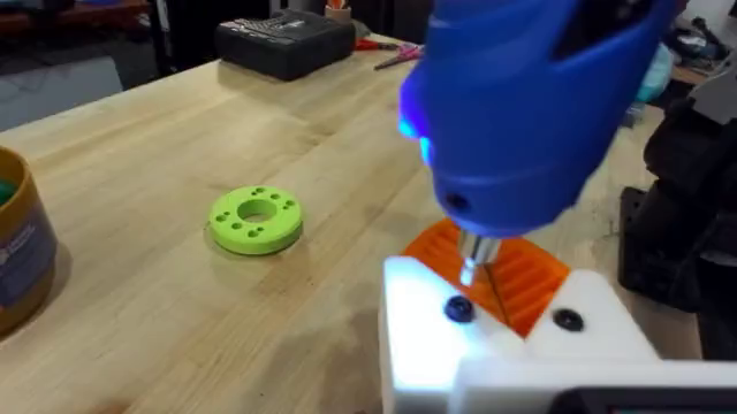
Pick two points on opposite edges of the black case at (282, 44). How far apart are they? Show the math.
True size ≈ 26.2 cm
Opposite edges: (215, 44), (352, 44)
Size in pixels = 352 - 215 = 137 px
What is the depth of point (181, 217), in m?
0.42
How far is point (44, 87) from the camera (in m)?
1.29
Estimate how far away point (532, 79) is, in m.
0.10
